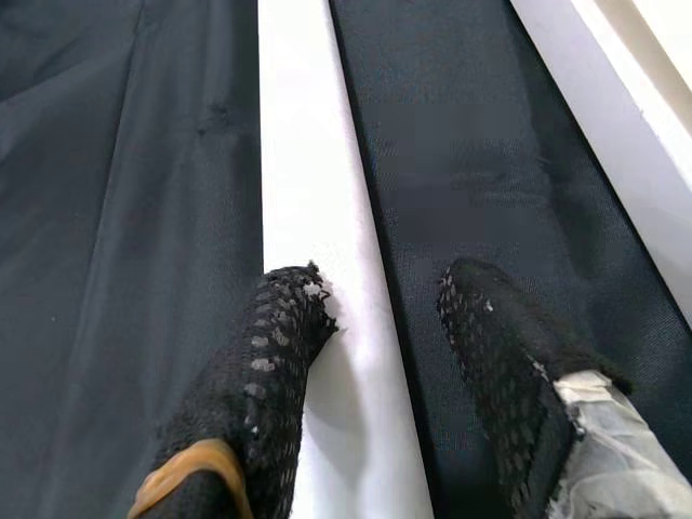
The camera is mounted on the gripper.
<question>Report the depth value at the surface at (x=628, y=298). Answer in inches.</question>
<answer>Roughly 4.4in.</answer>
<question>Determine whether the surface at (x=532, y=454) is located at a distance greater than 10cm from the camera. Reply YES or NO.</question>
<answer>NO.</answer>
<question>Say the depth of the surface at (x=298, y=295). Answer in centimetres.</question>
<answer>Roughly 9.0cm.</answer>
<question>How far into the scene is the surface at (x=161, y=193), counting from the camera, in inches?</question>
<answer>Roughly 6.2in.</answer>
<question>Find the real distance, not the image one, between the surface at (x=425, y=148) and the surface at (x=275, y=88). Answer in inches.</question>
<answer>Roughly 2.1in.</answer>
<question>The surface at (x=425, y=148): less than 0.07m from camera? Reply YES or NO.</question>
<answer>NO.</answer>
